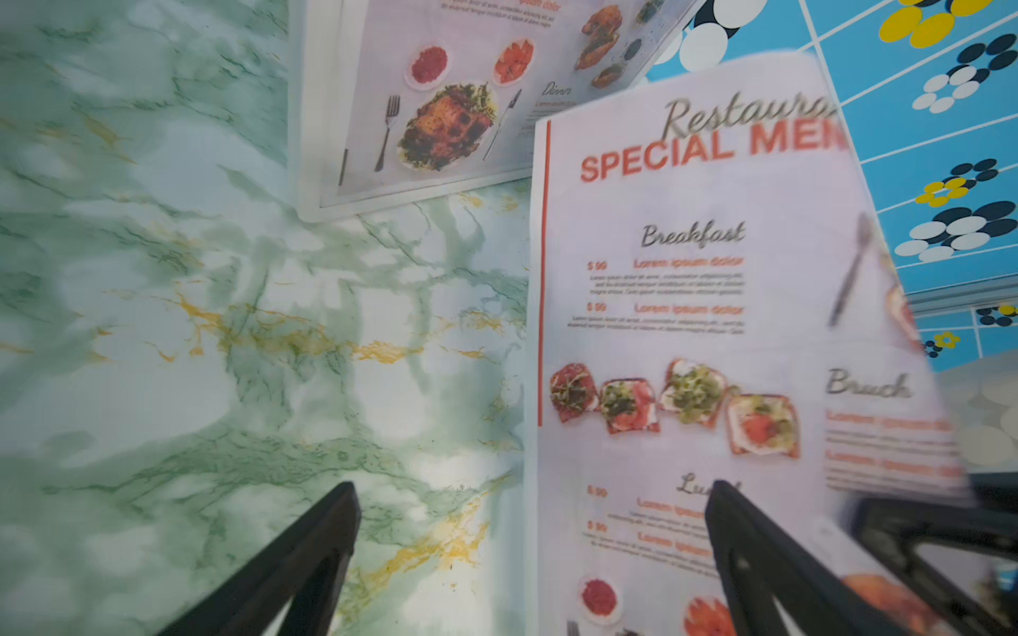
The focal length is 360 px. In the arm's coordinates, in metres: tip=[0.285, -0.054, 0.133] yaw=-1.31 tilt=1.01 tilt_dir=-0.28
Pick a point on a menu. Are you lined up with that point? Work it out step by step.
Menu: at (726, 350)
Going straight down, the gripper lands at: (375, 468)
Error right in the picture ≈ 0.098 m
Error up in the picture ≈ 0.048 m
Picture right, in the arm's axes = (cos(yaw), sin(yaw)) = (cos(-1.31), sin(-1.31)) = (0.258, -0.966)
Picture up, in the arm's axes = (-sin(yaw), cos(yaw)) = (0.966, 0.258)
Move = error right × picture right + error up × picture up = 0.098 × (0.258, -0.966) + 0.048 × (0.966, 0.258) = (0.072, -0.082) m
Goal = tip + move = (0.285, -0.054) + (0.072, -0.082) = (0.357, -0.136) m
Distance to move = √(0.072² + (-0.082)²) = 0.109 m
Lined up (within 0.02 m)? 0.109 ≥ 0.02, so no
